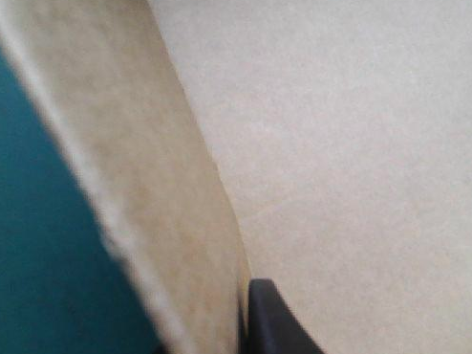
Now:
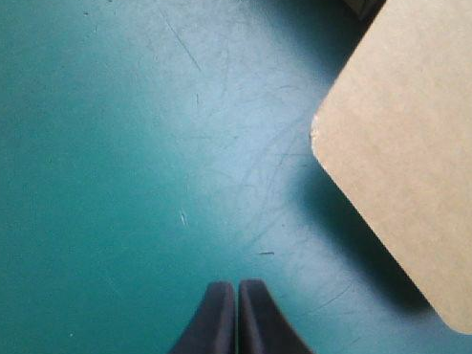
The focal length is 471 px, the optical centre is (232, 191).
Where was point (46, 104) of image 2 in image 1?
out of view
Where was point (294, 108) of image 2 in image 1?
out of view
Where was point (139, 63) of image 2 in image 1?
out of view
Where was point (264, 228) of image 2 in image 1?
out of view
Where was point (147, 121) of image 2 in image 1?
out of view
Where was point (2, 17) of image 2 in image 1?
out of view
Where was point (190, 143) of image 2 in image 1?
out of view
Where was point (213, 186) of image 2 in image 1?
out of view
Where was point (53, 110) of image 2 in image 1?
out of view
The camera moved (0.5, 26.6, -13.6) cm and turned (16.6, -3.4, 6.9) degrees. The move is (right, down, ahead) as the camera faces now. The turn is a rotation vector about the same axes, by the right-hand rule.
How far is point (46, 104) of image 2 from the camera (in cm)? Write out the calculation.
In image 1: out of view, so can't triangulate
Depth by eye: about 28.7 cm
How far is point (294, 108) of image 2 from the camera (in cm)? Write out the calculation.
In image 1: out of view, so can't triangulate
Depth by eye: about 27.5 cm
